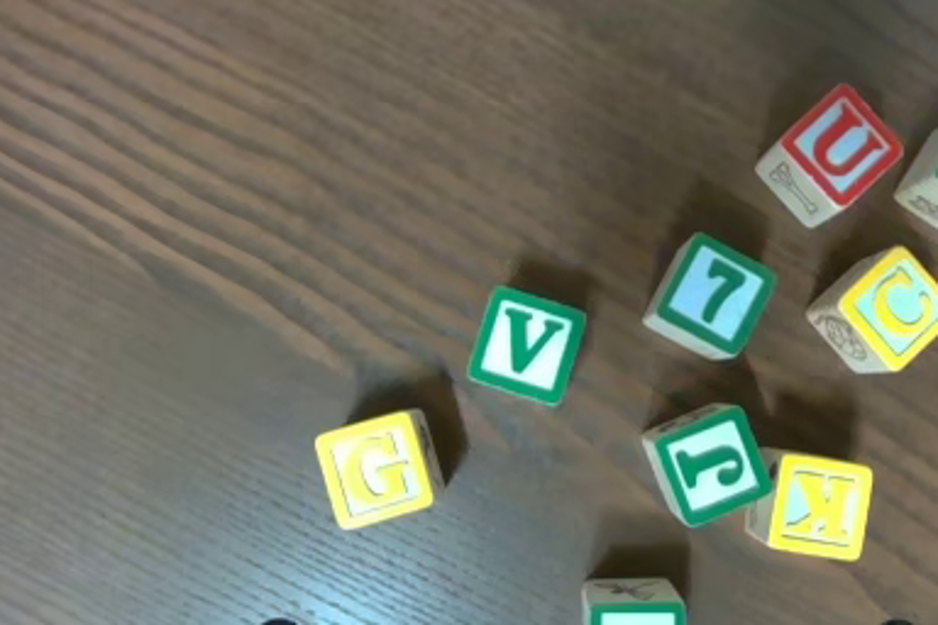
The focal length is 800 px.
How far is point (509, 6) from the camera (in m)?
0.275
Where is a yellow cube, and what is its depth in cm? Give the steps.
Location: (374, 455)
Edge pixels: (325, 484), (433, 454)
Apparent size = √((433 - 325)² + (484 - 454)²) = 112 px
Actual size ≈ 3.3 cm
Distance from the camera = focal length × actual size / apparent size = 800 × 3.3 / 112 = 23.6 cm
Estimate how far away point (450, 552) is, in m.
0.272
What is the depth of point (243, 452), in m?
0.268
